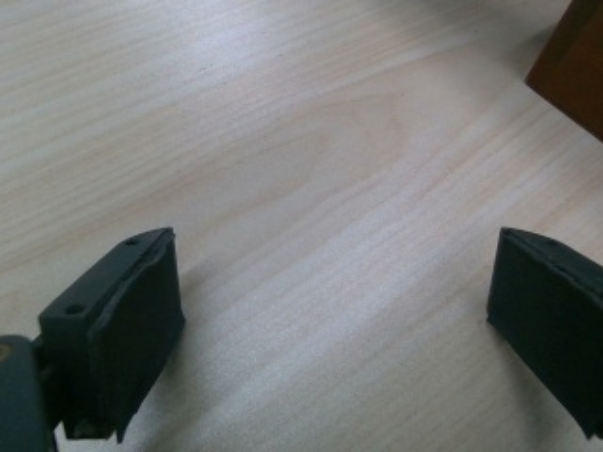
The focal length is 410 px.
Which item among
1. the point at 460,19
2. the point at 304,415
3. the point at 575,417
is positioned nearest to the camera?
the point at 575,417

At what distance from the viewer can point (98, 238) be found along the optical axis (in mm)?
115

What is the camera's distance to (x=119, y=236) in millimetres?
116

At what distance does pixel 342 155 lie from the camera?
5.11 inches

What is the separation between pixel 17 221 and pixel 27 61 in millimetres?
72

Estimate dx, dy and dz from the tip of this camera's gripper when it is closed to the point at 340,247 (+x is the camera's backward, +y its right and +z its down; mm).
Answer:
(-1, 3, -2)

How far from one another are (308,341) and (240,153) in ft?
0.205

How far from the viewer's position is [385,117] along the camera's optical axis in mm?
137

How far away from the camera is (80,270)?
0.362 ft

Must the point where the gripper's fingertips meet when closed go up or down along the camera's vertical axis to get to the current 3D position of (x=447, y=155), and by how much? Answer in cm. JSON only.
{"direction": "up", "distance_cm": 3.0}

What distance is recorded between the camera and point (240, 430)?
0.302 ft

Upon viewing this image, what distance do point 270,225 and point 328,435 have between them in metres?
0.056

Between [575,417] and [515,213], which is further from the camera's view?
[515,213]

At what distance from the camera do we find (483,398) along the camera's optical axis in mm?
96

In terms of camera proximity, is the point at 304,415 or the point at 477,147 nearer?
the point at 304,415

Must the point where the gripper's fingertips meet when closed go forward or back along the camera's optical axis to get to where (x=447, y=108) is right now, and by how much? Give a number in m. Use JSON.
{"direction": "forward", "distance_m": 0.026}

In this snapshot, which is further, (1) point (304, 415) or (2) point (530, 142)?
(2) point (530, 142)

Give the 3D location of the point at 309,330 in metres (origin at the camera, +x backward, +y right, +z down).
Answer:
(-0.103, 0.002, 0.026)

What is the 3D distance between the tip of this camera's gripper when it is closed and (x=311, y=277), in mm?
9

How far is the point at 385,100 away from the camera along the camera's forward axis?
0.141 metres

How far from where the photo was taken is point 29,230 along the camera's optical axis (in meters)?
0.116

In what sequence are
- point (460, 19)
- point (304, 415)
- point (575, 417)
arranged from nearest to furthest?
point (575, 417), point (304, 415), point (460, 19)

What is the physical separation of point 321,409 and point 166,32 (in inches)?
5.74

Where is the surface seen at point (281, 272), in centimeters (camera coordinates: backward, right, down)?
(-11.1, -0.5, 1.2)

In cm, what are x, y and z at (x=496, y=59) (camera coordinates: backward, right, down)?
(-15.2, 7.2, -6.2)

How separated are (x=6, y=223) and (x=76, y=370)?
81 mm
